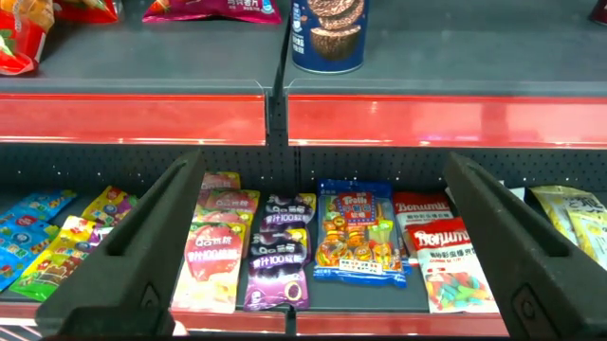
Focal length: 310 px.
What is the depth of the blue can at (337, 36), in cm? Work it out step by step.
Physical size ≈ 6.1 cm
Edges: (291, 36), (364, 36)
Size in the image = 364 - 291 = 73 px
Distance from the camera = focal length · physical size / size in the image = 310 · 6.1 / 73 = 25.9 cm
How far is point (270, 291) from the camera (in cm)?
53.5
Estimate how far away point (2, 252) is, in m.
0.649
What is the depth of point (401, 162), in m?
0.697
